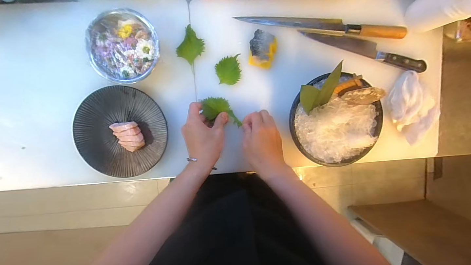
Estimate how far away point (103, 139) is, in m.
0.44
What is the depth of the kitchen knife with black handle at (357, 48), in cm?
47.4
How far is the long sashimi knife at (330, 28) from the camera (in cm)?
45.5
